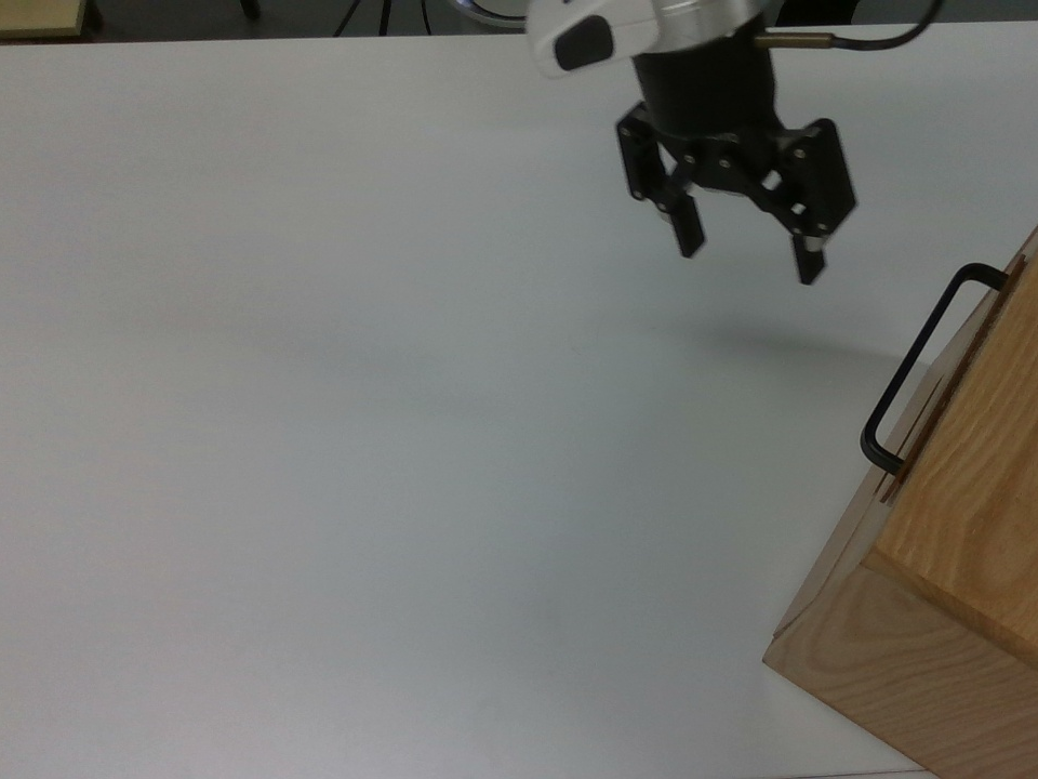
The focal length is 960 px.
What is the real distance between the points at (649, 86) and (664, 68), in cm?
2.0
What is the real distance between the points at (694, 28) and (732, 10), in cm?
2.1
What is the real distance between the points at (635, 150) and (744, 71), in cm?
11.3
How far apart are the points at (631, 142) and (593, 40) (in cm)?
11.6
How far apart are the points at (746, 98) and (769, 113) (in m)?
0.021
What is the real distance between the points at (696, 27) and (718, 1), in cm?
1.6
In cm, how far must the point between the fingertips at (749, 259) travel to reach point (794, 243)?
5.6
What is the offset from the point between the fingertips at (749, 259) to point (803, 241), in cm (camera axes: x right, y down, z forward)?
2.4, -0.3, -5.3
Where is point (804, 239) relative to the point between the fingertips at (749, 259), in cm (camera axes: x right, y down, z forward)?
2.4, -0.4, -5.5
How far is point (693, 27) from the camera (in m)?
0.482
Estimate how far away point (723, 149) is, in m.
0.560
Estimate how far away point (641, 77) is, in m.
0.529
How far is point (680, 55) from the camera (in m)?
0.510
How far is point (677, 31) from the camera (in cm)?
48.3
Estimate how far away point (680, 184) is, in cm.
59.5
